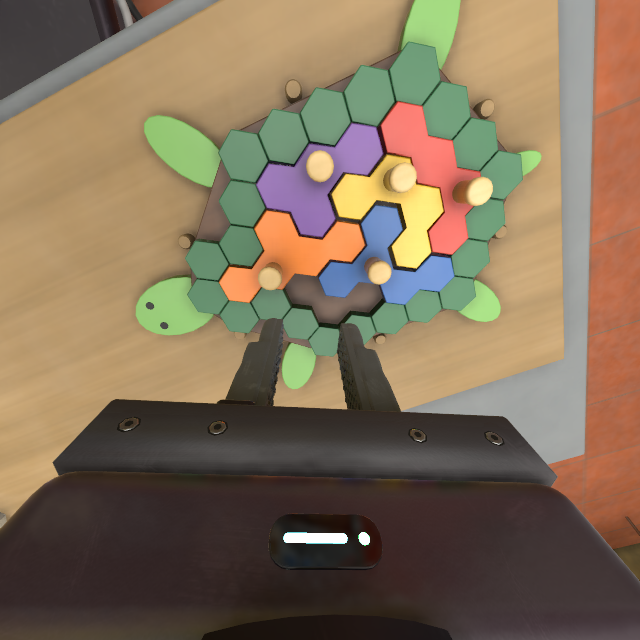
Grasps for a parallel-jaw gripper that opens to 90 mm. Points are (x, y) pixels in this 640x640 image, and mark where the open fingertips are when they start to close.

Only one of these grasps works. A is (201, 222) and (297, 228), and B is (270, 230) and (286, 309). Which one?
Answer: B

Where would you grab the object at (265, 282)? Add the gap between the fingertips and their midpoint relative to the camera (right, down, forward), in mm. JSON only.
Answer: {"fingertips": [[246, 272], [299, 273]], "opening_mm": 35, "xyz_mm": [-32, -31, 181]}

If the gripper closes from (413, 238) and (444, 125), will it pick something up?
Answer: No

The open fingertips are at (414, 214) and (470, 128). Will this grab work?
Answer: No

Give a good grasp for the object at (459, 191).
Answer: [[460, 224], [469, 157]]

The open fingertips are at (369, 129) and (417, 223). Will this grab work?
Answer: Yes

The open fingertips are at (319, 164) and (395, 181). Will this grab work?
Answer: No

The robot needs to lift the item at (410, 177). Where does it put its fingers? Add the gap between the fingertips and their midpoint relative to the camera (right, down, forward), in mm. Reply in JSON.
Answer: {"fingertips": [[390, 144], [398, 212]], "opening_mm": 37, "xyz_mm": [45, -83, 162]}

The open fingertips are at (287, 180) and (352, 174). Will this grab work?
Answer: Yes

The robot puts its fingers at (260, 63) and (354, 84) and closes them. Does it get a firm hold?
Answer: No

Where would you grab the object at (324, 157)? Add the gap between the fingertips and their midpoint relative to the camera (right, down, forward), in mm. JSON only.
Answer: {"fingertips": [[288, 159], [349, 179]], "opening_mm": 37, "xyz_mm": [0, -87, 158]}

